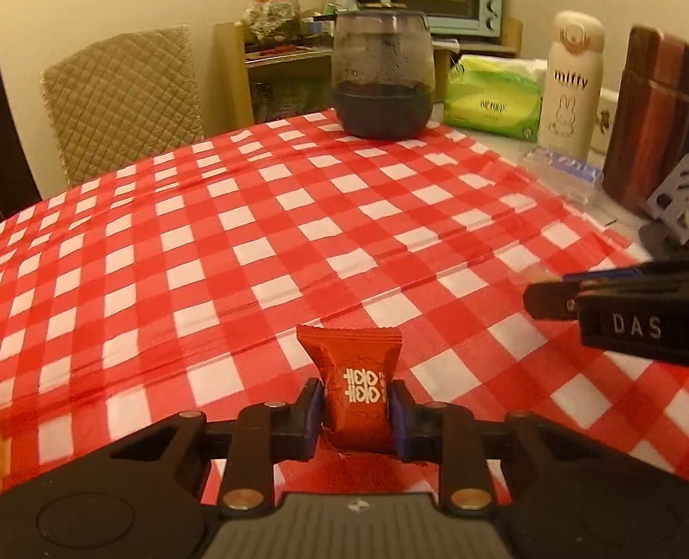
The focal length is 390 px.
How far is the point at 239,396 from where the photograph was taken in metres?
0.192

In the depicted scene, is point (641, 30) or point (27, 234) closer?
point (641, 30)

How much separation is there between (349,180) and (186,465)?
32.7 cm

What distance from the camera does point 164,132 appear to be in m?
0.938

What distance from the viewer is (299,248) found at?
0.289m

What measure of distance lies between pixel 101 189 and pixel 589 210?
55.9cm

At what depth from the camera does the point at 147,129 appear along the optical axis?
35.83 inches

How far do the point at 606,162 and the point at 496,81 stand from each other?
0.624 feet

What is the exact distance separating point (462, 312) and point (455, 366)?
0.041 meters

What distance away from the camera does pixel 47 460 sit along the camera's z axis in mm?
156

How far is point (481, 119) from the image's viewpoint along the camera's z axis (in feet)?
1.545

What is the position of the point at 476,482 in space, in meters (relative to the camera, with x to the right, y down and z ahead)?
(0.025, 0.038, 0.063)

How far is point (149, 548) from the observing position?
4.3 cm

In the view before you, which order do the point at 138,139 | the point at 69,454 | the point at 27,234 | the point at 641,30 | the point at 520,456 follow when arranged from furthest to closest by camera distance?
the point at 138,139
the point at 27,234
the point at 641,30
the point at 69,454
the point at 520,456

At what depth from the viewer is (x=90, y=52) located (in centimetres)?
72.7

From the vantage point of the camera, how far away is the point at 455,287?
0.806 feet

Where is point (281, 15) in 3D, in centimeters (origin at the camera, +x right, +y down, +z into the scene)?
(-18.1, -74.1, 90.0)

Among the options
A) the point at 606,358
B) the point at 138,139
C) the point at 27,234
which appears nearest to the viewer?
the point at 606,358

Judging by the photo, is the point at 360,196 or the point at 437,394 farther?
the point at 360,196

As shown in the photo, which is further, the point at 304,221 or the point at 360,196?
the point at 360,196

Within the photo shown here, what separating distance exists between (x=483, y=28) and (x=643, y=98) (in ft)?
3.321

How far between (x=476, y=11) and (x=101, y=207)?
1.217m

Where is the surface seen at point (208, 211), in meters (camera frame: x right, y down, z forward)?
(-0.125, -0.063, 0.340)
